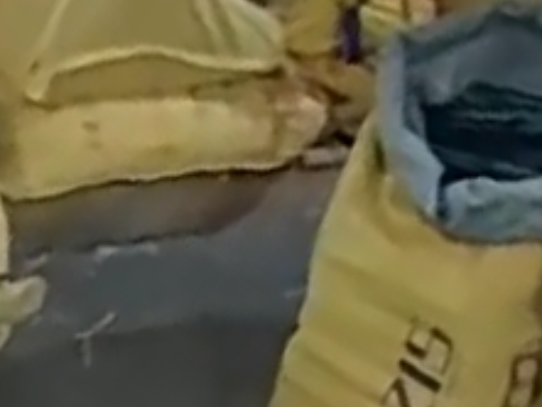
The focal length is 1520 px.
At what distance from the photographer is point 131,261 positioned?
95.50 inches

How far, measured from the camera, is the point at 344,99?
2565mm

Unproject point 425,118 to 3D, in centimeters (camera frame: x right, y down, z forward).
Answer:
(15.4, -8.5, 158.5)

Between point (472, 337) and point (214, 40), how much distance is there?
0.947m

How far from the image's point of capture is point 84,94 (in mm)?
2203

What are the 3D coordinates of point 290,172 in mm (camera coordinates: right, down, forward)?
(29, -48, 2415)

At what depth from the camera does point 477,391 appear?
1438 mm

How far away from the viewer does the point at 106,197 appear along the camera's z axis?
2354 mm

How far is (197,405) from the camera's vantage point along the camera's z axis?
2151mm

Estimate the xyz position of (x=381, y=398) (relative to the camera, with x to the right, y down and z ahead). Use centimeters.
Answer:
(10.4, 18.7, 148.4)

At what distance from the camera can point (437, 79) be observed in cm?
166.4

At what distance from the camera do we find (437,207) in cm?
141.1

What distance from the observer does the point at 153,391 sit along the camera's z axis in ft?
7.021
